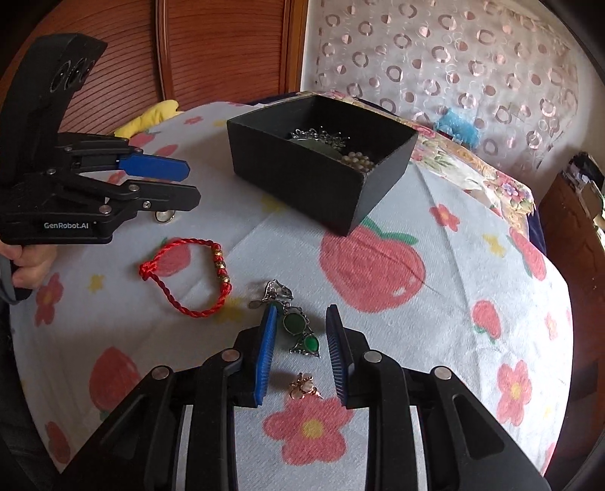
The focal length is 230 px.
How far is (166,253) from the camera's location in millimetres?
151

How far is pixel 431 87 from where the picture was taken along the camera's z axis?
1.26 m

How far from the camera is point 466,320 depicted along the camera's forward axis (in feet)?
0.43

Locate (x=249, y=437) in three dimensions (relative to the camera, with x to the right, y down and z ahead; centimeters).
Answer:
(-2.6, 9.2, 8.8)

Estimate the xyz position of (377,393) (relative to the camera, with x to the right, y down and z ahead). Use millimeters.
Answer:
(23, 43, 59)

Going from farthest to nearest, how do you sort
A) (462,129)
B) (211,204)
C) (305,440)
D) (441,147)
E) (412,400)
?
1. (462,129)
2. (441,147)
3. (211,204)
4. (305,440)
5. (412,400)

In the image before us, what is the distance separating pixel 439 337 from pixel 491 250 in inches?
4.89

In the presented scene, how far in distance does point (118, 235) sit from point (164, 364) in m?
0.13

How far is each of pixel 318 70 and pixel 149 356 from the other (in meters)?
2.39

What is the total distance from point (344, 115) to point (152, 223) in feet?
0.72

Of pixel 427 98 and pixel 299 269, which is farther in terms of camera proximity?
pixel 427 98

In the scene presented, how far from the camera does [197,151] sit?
0.783ft

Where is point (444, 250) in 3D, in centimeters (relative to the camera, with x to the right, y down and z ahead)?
(11.9, -0.3, 16.8)

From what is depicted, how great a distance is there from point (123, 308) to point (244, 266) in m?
0.09

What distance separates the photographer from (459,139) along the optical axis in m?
1.30

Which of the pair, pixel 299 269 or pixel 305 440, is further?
pixel 299 269

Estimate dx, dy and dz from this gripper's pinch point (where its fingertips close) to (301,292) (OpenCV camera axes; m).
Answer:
(-0.001, -0.014, 0.011)

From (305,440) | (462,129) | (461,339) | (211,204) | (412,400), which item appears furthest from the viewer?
(462,129)

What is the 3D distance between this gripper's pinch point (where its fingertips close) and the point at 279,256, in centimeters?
4.6

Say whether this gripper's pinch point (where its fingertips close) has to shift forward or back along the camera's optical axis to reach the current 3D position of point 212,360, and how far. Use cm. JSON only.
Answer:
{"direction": "back", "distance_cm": 5.8}

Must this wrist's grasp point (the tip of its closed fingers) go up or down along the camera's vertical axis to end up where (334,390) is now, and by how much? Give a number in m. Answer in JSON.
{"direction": "down", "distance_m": 0.035}

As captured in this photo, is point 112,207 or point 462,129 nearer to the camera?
point 112,207

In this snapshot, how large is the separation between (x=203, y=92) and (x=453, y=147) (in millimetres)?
1232

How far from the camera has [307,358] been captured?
0.12 metres

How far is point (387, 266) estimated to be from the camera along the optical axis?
155 mm

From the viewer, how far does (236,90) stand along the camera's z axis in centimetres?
87.2

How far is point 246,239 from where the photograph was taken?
16.2 cm
